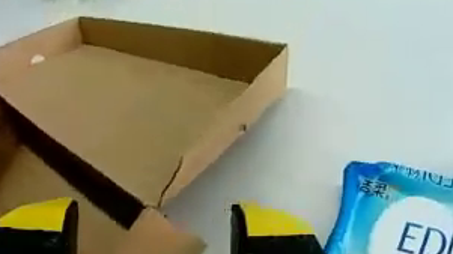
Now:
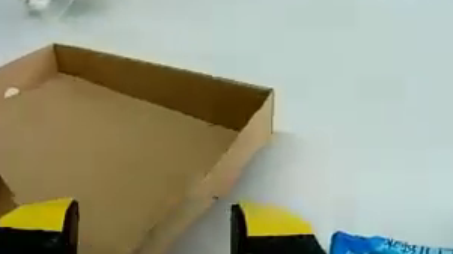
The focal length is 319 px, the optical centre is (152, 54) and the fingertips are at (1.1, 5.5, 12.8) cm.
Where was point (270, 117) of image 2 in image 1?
[286, 67]
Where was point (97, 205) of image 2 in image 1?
[119, 158]
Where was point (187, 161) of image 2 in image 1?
[206, 111]
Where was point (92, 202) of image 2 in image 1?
[115, 156]
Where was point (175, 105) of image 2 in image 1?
[195, 65]
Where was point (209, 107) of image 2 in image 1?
[228, 64]
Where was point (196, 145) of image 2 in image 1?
[215, 97]
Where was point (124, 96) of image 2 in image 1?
[146, 60]
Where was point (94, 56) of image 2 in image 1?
[120, 25]
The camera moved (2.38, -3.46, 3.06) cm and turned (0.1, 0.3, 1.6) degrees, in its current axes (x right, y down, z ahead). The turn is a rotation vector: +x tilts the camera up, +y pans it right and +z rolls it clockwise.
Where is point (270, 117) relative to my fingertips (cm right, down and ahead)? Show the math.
Match in image 1: (286, 67)
Lens distortion: small
Without the rotation = (286, 67) rotated by (-0.1, -0.3, -1.6) degrees = (284, 64)
Parallax in y = 64 - 117 = -53 px
Pixels from centre = 64 - 54 = 10 px
Depth = (focal length × move down - pixels from centre × move ahead) / parallax = (319 × (-3.46) - 10 × 3.06) / (-53) = (-1103.74 - 30.6) / (-53) = -1134.34 / (-53) = 21.4 cm
Right of the camera ≈ 8.4 cm
Down from the camera ≈ 4.5 cm
Offset = (right, down, depth) - fingertips = (8.4, 4.5, 21.4) - (1.1, 5.5, 12.8) = (7.3, -1.0, 8.6) cm
Is that point where the fingertips would close? no
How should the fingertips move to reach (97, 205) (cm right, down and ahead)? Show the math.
Match in image 1: (119, 158)
Lens distortion: too large to triangulate
Depth by eye ≈ 19.6 cm
Right of the camera ≈ -3.7 cm
Down from the camera ≈ 10.2 cm
Offset = (right, down, depth) - fingertips = (-3.7, 10.2, 19.6) - (1.1, 5.5, 12.8) = (-4.8, 4.7, 6.8) cm
Is that point where the fingertips would close? no
